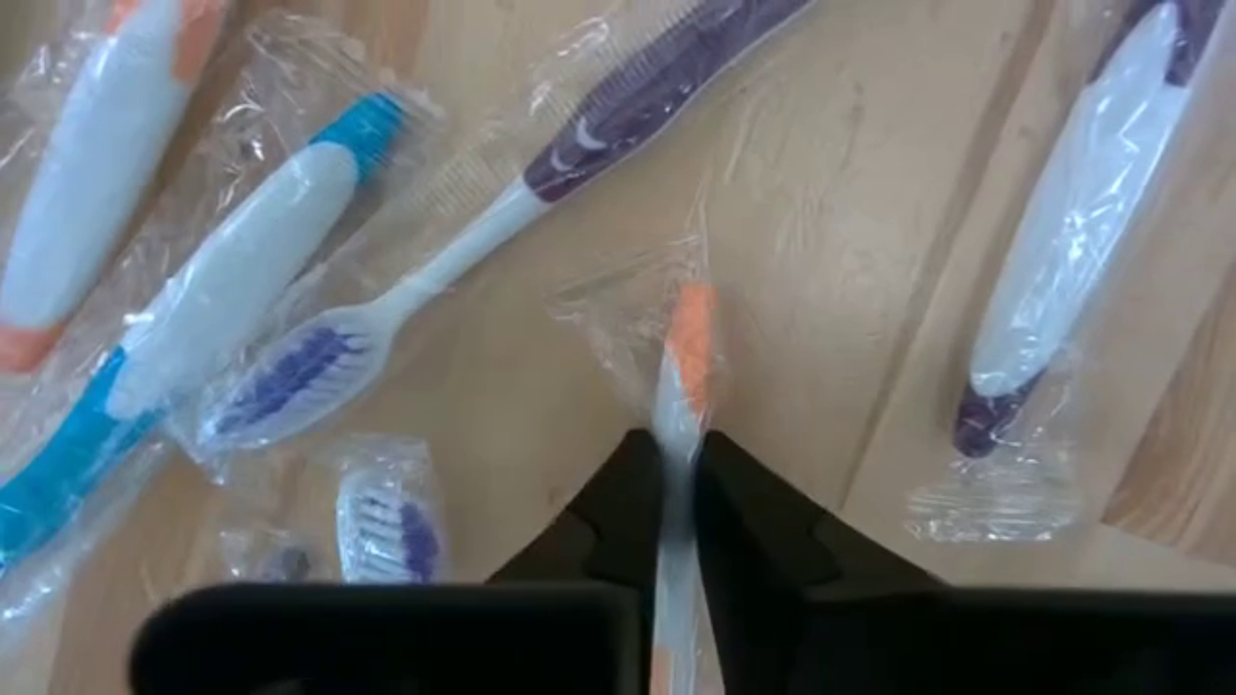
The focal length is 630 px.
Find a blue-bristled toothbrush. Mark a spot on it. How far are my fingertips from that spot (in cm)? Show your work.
Where the fingertips would meet: pixel (677, 457), depth ≈ 10.9 cm
Blue-bristled toothbrush: pixel (199, 321), depth ≈ 9.8 cm
Forward = object depth - fingertip depth = 9.8 - 10.9 = -1.1 cm
Right of the fingertips ≈ -7.6 cm
Down from the fingertips ≈ -2.3 cm
Straight-line distance = sqrt(forward^2 + right^2 + down^2) = sqrt((-1.1)^2 + (-7.6)^2 + (-2.3)^2) = 8.0 cm
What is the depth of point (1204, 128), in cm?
9.3
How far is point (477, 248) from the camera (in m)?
0.10
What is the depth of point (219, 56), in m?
0.10
